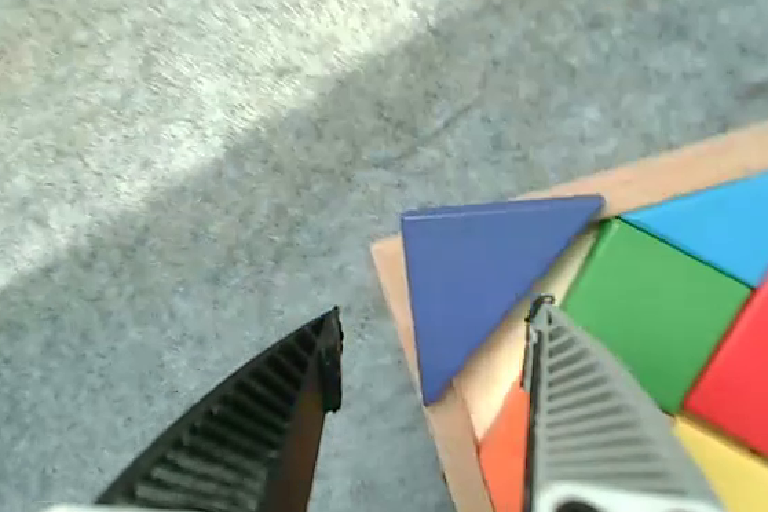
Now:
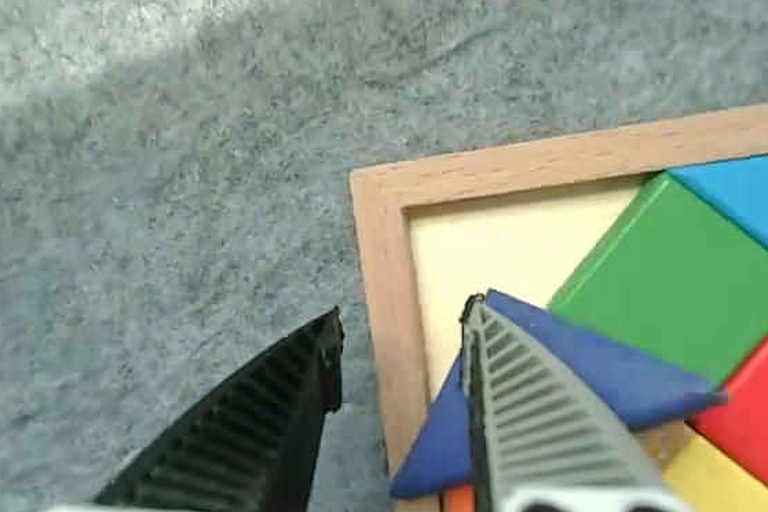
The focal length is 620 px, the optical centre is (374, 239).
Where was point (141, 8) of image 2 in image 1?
[170, 127]
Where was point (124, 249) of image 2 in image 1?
[197, 329]
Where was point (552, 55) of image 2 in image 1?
[524, 120]
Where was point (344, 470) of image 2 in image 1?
[407, 473]
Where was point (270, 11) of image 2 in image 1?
[280, 115]
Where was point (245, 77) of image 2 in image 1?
[270, 173]
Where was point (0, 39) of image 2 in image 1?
[57, 168]
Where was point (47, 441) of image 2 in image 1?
hidden
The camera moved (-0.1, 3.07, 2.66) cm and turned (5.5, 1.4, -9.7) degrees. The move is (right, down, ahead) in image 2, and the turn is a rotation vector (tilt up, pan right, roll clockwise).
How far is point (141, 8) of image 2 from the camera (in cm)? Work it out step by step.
Match in image 1: (170, 127)
Lens distortion: small
Without the rotation = (170, 127) rotated by (-5.5, -1.4, 9.7) degrees = (173, 153)
Shift in y = 153 - 8 = 145 px
Pixels from centre = 153 - 239 = -86 px
Depth = (focal length * move down - pixels from centre * move ahead) / shift = (620 * 3.07 - (-86) * 2.66) / 145 = (1903.4 - (-228.76)) / 145 = 2132.16 / 145 = 14.7 cm
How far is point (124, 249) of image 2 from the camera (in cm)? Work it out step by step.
Match in image 1: (197, 329)
Lens distortion: small
Without the rotation = (197, 329) rotated by (-5.5, -1.4, 9.7) degrees = (159, 358)
Shift in y = 358 - 249 = 109 px
Pixels from centre = 358 - 239 = 119 px
Depth = (focal length * move down - pixels from centre * move ahead) / shift = (620 * 3.07 - 119 * 2.66) / 109 = (1903.4 - 316.54) / 109 = 1586.86 / 109 = 14.6 cm
